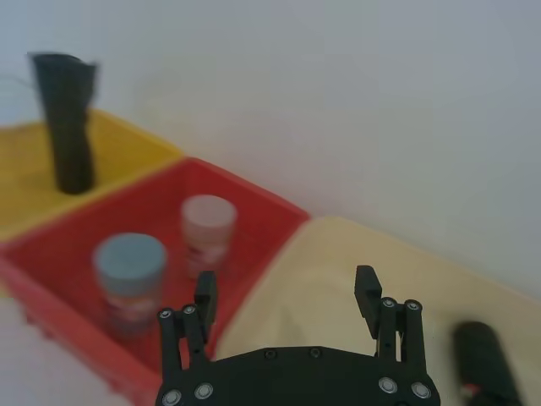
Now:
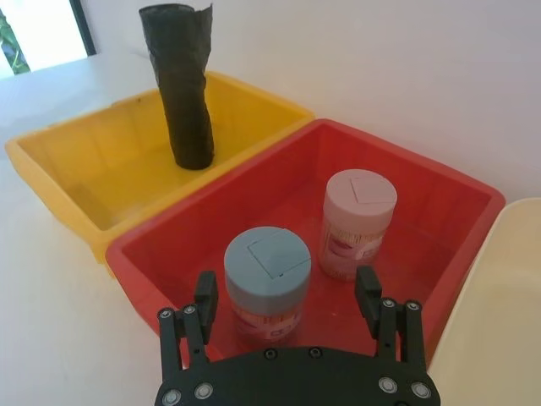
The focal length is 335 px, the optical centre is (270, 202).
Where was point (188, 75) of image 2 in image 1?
[72, 113]
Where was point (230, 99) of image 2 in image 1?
[112, 134]
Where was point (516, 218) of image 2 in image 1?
[315, 231]
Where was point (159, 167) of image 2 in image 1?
[38, 190]
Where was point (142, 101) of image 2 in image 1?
[25, 130]
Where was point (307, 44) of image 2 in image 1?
[181, 96]
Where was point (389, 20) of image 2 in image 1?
[240, 89]
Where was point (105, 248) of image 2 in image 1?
out of view
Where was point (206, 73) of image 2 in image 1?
[92, 112]
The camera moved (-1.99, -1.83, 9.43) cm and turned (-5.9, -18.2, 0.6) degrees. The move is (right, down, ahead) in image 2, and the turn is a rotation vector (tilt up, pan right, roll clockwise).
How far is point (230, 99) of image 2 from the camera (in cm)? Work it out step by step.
Match in image 1: (112, 134)
Lens distortion: small
Corrected for the turn = (112, 134) rotated by (5.9, 18.2, -0.6) degrees = (226, 106)
Disparity in y = 106 - 99 = 7 px, too small to triangulate
Depth by eye ≈ 40.5 cm
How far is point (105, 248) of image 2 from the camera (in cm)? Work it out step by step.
Match in image 1: out of view, so can't triangulate
Depth by eye ≈ 21.4 cm
